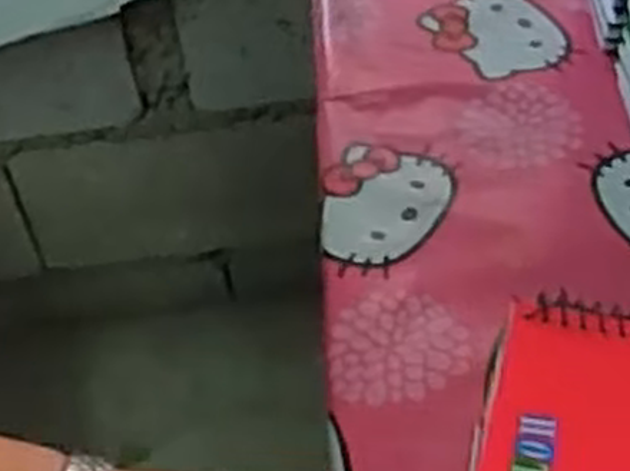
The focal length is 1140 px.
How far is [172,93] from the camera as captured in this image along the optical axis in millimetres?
1201

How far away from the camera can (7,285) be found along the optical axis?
4.643 feet

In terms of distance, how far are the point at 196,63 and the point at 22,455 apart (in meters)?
0.848

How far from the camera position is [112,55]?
45.63 inches

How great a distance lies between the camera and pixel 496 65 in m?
0.646

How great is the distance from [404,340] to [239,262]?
0.870 m

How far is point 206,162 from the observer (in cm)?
126.5

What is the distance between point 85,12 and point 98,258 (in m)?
0.377

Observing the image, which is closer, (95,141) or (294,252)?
(95,141)

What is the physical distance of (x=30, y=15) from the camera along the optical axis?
1076 millimetres

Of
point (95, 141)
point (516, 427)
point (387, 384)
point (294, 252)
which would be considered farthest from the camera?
point (294, 252)

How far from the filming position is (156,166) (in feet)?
4.152

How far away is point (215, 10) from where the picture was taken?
1135 mm

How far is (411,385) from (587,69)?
235 millimetres

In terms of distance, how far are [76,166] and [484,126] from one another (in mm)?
737

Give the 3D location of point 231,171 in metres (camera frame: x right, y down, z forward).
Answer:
(-0.093, -0.072, 1.276)

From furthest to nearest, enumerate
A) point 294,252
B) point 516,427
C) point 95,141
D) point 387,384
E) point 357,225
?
1. point 294,252
2. point 95,141
3. point 357,225
4. point 387,384
5. point 516,427

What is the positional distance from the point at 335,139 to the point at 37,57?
0.622m

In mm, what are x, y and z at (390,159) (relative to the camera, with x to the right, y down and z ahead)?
(40, -41, 604)

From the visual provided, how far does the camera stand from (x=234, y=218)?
133.1 cm

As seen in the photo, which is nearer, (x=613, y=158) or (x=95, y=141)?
(x=613, y=158)

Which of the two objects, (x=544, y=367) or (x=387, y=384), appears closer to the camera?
(x=544, y=367)

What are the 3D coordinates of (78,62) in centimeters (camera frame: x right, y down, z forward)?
(-23.9, -17.6, 116.2)
